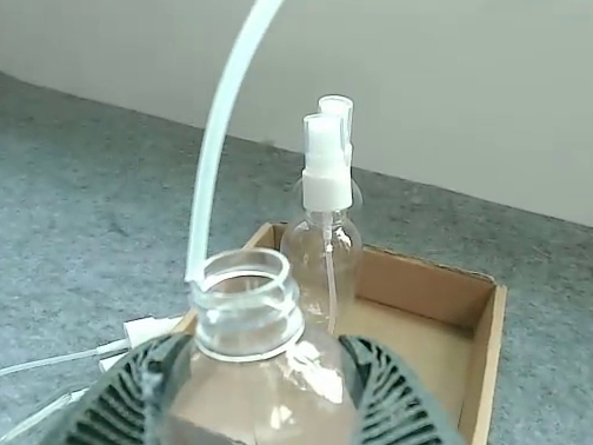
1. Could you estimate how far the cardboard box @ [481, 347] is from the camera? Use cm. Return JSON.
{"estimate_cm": 29.3}
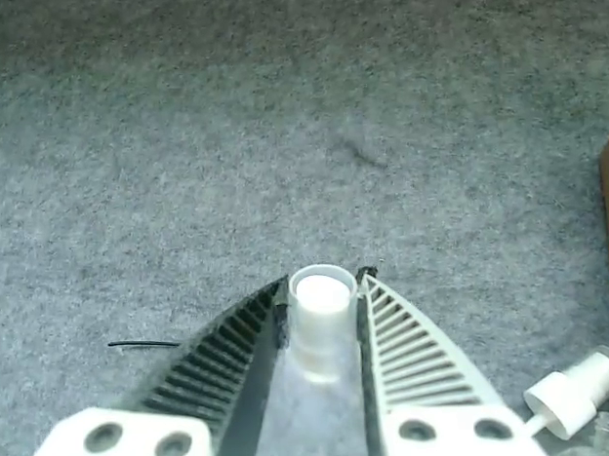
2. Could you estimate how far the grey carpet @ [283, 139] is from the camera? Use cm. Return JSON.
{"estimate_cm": 28.1}
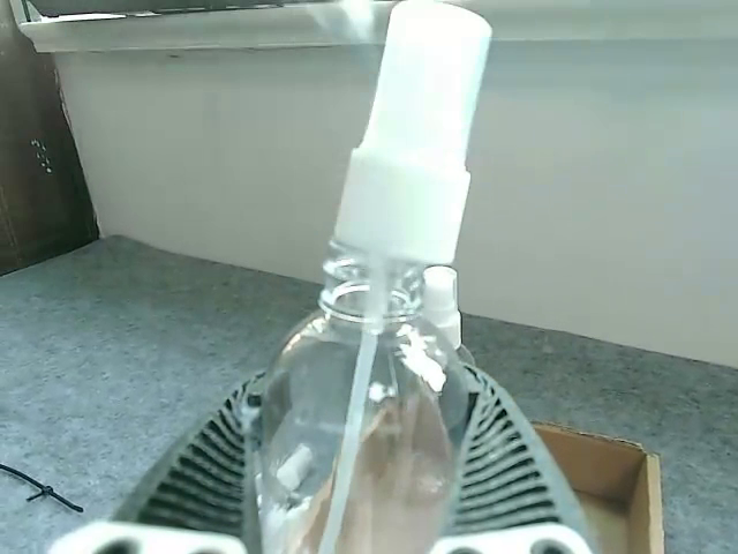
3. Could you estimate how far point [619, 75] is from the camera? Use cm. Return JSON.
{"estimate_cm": 36.8}
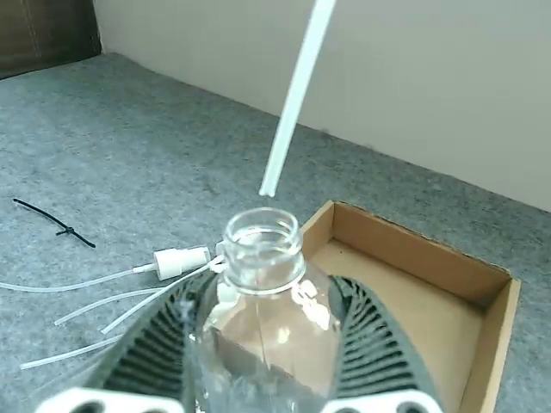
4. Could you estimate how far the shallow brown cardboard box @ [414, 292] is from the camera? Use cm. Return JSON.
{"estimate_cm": 31.6}
